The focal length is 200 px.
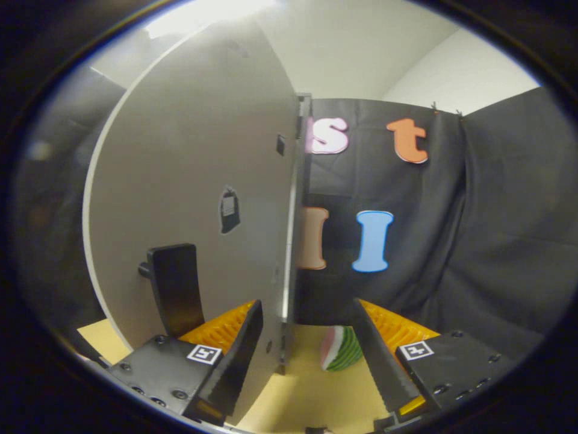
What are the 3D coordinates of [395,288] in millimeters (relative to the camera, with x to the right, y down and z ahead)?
(488, 378, 759)

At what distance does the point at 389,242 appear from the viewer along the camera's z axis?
770mm

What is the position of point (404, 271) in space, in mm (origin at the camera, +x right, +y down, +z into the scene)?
(513, 278, 740)

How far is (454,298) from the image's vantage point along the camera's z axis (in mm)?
541

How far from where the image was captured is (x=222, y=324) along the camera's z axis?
0.109 m

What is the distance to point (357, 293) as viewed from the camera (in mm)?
823

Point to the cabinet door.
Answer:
(190, 181)

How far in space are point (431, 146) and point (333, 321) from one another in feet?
3.558

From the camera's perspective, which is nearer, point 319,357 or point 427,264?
point 319,357

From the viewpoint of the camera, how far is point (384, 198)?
76.7cm

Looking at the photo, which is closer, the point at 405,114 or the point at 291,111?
the point at 291,111

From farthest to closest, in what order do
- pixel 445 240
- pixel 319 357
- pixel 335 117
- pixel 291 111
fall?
1. pixel 335 117
2. pixel 445 240
3. pixel 319 357
4. pixel 291 111

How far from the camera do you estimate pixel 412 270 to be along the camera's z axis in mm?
725

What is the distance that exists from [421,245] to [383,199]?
28.7 centimetres

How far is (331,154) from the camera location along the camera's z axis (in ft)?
2.736

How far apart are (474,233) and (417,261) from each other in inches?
11.80

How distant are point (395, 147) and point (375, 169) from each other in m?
0.154

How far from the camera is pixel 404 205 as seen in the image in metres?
0.737
